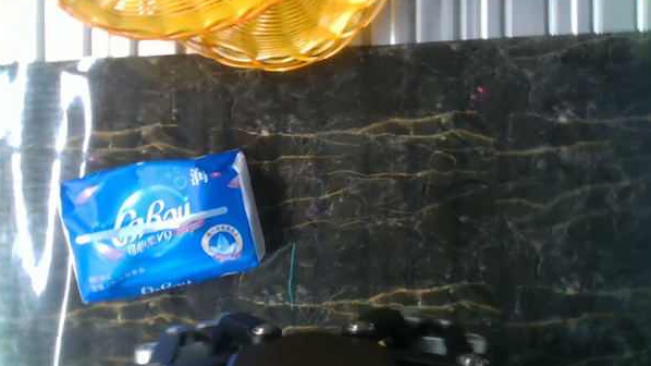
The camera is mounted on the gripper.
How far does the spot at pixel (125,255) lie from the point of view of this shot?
In camera coordinates, the spot at pixel (125,255) has a depth of 0.37 meters.
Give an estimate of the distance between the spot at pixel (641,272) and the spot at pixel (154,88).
The segment joining the spot at pixel (641,272) and the spot at pixel (154,88) has a length of 0.45 meters.
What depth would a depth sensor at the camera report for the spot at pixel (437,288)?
The range from the camera to the spot at pixel (437,288) is 0.43 meters.
